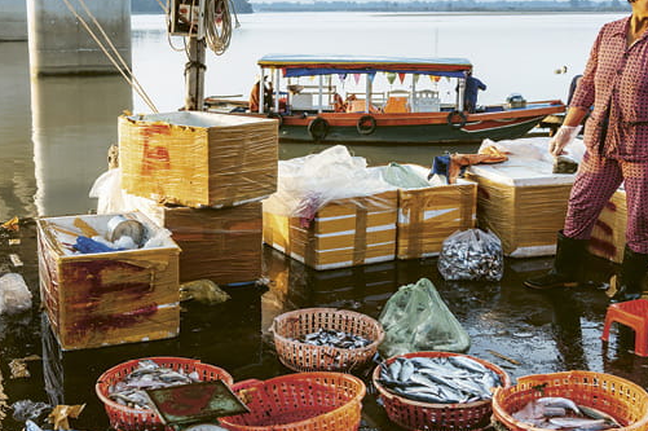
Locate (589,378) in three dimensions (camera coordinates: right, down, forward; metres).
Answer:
(1.24, 0.77, 3.79)

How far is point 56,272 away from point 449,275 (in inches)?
120

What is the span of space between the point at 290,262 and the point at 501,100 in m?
23.4

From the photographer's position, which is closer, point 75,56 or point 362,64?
point 362,64

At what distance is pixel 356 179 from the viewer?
20.5ft

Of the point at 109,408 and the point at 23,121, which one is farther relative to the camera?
the point at 23,121

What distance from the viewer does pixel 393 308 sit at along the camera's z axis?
469cm

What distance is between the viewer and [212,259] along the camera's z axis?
5488mm

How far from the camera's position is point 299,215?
19.9 feet

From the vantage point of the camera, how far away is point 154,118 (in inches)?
231

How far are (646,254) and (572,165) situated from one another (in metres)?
1.77

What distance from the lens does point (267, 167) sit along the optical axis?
216 inches

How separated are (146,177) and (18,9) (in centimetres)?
4692

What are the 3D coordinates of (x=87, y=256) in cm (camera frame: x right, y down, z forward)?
(-139, 24, 422)

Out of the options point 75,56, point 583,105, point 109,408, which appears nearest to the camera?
point 109,408

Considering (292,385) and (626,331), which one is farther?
(626,331)

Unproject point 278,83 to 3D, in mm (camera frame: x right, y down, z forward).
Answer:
(-975, -2775, 15398)

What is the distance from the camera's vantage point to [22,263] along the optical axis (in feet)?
19.6

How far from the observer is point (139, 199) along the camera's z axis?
19.0ft

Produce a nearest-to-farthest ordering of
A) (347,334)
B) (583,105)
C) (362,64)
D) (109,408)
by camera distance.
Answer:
1. (109,408)
2. (347,334)
3. (583,105)
4. (362,64)

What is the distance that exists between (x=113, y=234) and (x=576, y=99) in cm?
338

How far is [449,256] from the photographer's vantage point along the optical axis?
5.98 metres

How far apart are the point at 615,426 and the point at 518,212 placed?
10.2 ft
